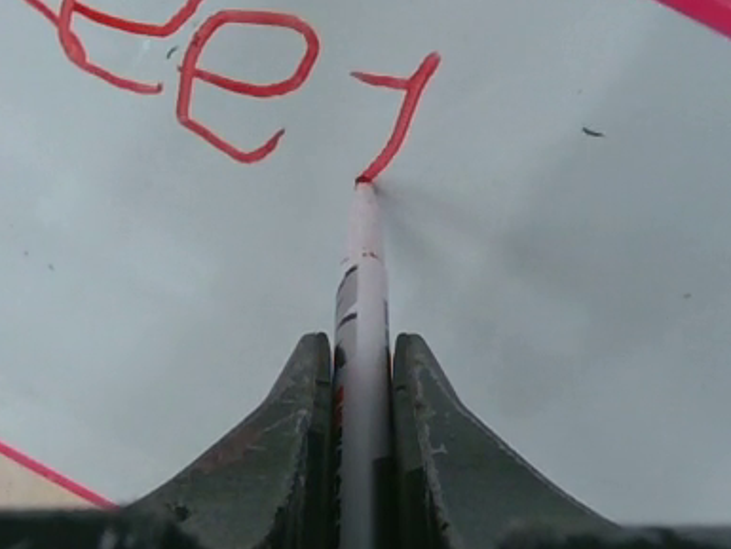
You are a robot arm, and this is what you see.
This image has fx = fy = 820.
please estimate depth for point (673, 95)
5.9 inches

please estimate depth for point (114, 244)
9.3 inches

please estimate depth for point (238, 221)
8.3 inches

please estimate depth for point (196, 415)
10.9 inches

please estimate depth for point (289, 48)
6.8 inches

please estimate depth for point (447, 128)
6.7 inches

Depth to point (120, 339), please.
10.4 inches

